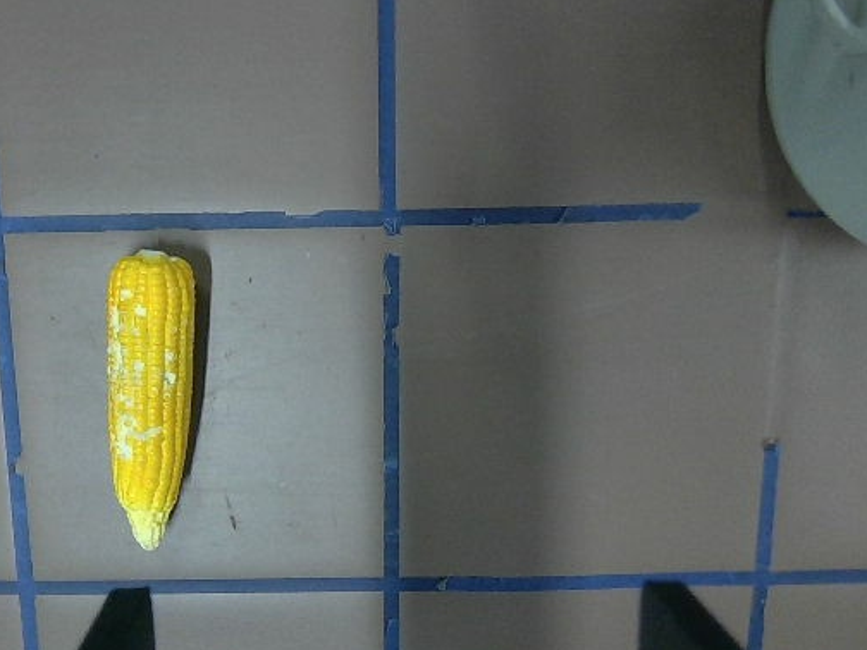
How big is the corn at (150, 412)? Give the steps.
Physical size ≈ 18.1 cm
Endpoints: (150, 251), (150, 549)
Size in pixels = 549 − 251 = 298 px
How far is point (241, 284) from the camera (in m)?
0.480
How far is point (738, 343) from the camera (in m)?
0.485
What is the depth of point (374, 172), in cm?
46.5
